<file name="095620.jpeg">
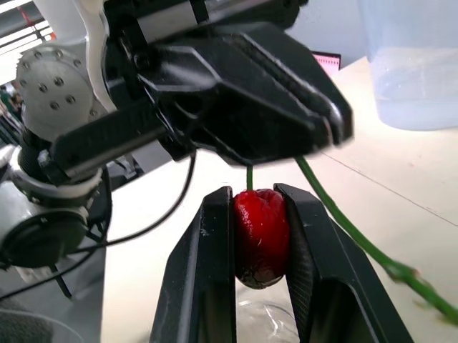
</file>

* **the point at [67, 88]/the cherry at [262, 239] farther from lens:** the point at [67, 88]
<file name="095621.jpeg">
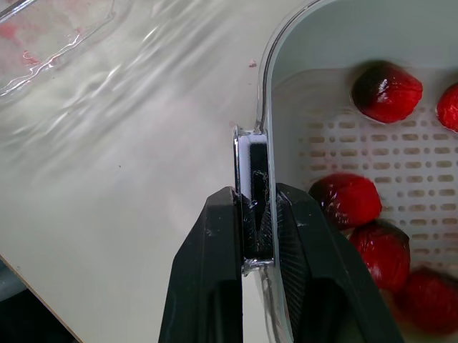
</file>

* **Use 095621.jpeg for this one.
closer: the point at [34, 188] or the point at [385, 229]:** the point at [385, 229]
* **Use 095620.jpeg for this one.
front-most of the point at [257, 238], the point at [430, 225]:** the point at [257, 238]
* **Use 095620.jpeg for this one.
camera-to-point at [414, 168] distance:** 35 centimeters
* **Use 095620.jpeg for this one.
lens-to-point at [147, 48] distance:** 9 centimeters
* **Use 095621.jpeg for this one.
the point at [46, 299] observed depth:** 15 centimeters
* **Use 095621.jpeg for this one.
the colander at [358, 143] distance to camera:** 14 centimeters
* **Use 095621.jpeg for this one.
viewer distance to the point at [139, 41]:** 17 centimeters
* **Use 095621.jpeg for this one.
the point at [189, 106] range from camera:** 16 centimeters
